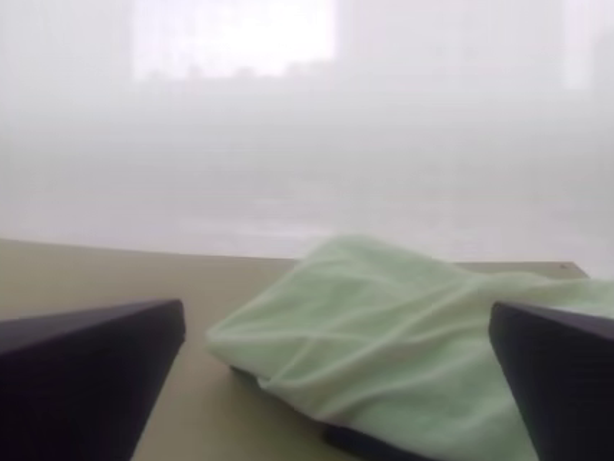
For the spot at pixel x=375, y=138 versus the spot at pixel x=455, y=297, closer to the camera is the spot at pixel x=455, y=297.
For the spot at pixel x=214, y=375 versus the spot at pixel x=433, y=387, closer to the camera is the spot at pixel x=433, y=387.
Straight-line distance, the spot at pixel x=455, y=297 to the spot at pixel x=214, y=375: 17.9 centimetres.
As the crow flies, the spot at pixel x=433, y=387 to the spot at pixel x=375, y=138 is 44.7 centimetres.
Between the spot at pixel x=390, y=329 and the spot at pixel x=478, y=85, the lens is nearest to the spot at pixel x=390, y=329.
